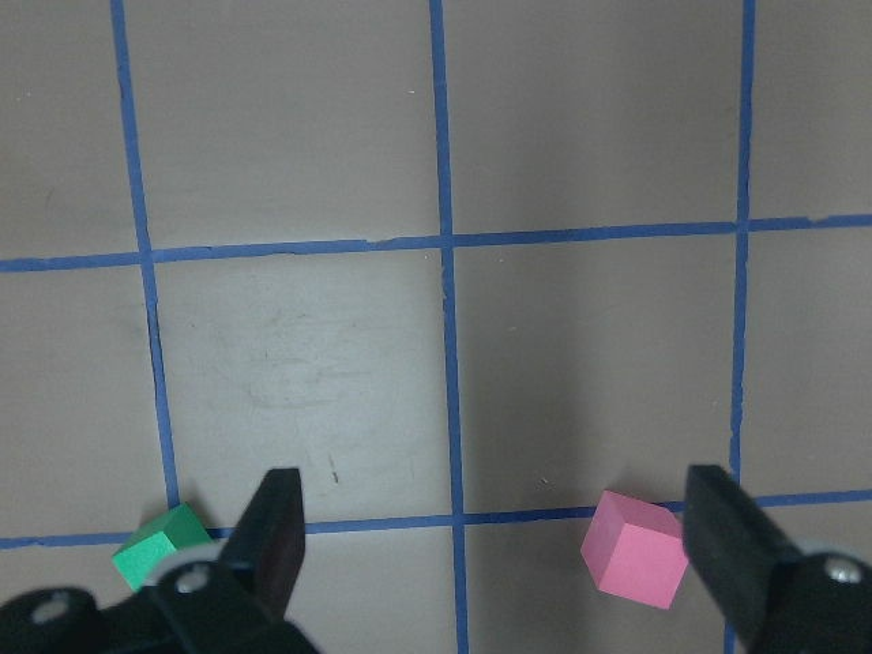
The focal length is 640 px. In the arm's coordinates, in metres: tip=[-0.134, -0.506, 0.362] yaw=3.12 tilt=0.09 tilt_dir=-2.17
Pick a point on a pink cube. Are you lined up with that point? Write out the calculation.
Pink cube: pixel (631, 548)
Spot straight below the gripper: (450, 312)
Gap right in the image: about 0.135 m
Gap up in the image: about -0.177 m
Image right, in the arm's axes = (cos(yaw), sin(yaw)) = (cos(3.12), sin(3.12)) = (-1.000, 0.022)
Image up, in the arm's axes = (-sin(yaw), cos(yaw)) = (-0.022, -1.000)
Move = gap right * image right + gap up * image up = 0.135 * (-1.000, 0.022) + (-0.177) * (-0.022, -1.000) = (-0.131, 0.180) m
New position = tip + move = (-0.134, -0.506) + (-0.131, 0.180) = (-0.265, -0.326) m
Distance to move = sqrt((-0.131)^2 + 0.180^2) = 0.223 m
Lined up (within 0.02 m)? 0.223 >= 0.02, so no
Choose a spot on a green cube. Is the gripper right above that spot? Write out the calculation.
Green cube: pixel (177, 530)
Spot straight below the gripper: (450, 312)
Gap right in the image: about -0.219 m
Gap up in the image: about -0.167 m
Image right, in the arm's axes = (cos(yaw), sin(yaw)) = (cos(3.12), sin(3.12)) = (-1.000, 0.022)
Image up, in the arm's axes = (-sin(yaw), cos(yaw)) = (-0.022, -1.000)
Move = gap right * image right + gap up * image up = -0.219 * (-1.000, 0.022) + (-0.167) * (-0.022, -1.000) = (0.223, 0.162) m
New position = tip + move = (-0.134, -0.506) + (0.223, 0.162) = (0.089, -0.344) m
Distance to move = sqrt(0.223^2 + 0.162^2) = 0.276 m
Lined up (within 0.02 m)? 0.276 >= 0.02, so no
